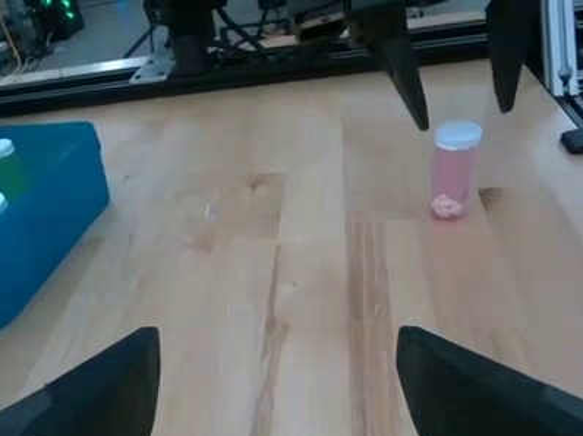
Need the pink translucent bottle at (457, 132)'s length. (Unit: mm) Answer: 64 mm
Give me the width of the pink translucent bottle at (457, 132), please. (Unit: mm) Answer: 23 mm
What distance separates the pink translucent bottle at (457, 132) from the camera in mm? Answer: 287 mm
